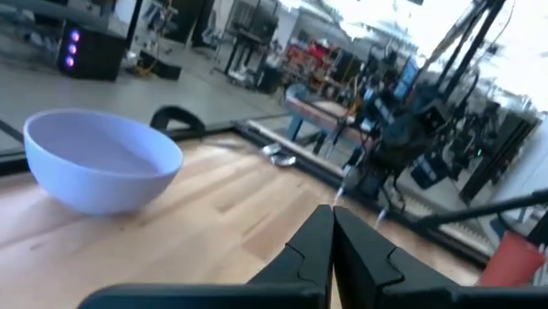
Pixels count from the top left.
Operator: Give me the side offset to the bowl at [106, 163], measured from the fingertips. Answer in millimetres.
Robot: left: 269
Operator: distance from camera to the bowl (millimetres)? Digits only.
Robot: 398
